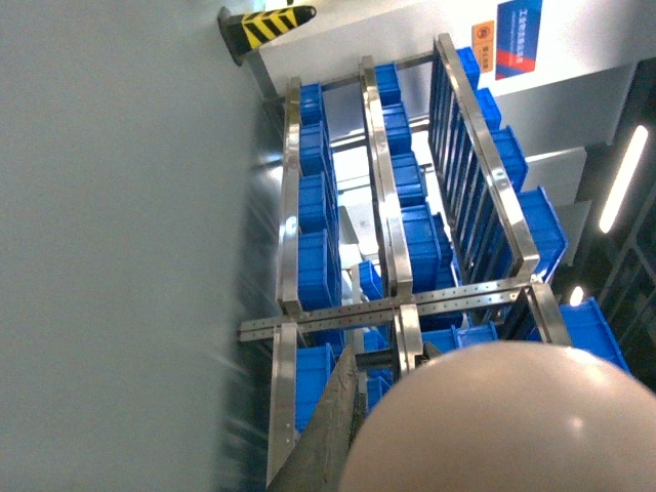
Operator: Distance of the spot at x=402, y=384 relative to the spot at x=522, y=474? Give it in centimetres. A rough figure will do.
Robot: 3 cm
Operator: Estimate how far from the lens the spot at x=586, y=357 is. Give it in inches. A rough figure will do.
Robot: 3 in
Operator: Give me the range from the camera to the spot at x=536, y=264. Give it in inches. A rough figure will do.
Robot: 70 in
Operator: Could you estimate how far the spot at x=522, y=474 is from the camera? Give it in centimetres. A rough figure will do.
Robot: 6 cm
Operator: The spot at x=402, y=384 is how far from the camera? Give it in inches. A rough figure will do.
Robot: 3 in
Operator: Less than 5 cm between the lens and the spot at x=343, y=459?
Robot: No
